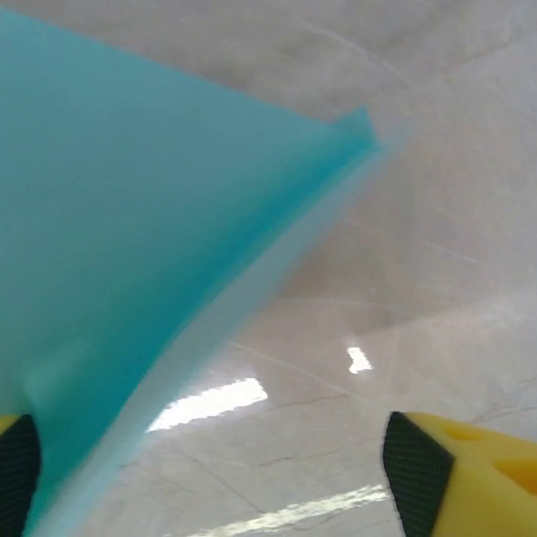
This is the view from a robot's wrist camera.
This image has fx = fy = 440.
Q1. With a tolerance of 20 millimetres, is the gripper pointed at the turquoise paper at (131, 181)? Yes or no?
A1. no

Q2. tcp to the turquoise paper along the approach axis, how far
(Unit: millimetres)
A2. 25 millimetres

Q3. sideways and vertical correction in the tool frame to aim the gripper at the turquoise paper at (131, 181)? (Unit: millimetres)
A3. left 17 millimetres and up 48 millimetres

